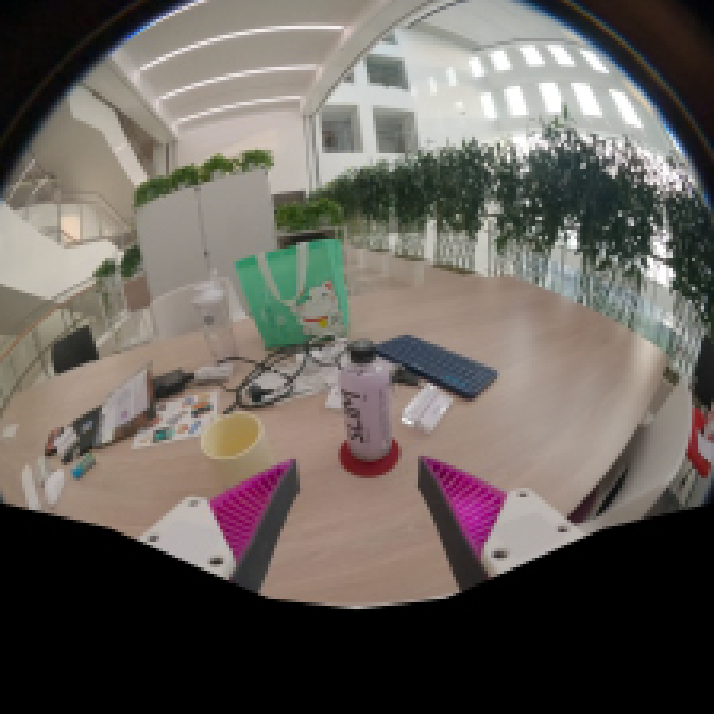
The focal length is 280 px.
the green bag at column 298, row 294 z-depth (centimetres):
66.6
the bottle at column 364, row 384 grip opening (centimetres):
5.9
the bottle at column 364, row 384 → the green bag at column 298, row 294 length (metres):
0.420
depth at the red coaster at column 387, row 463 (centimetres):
37.7
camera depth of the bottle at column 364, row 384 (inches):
12.7
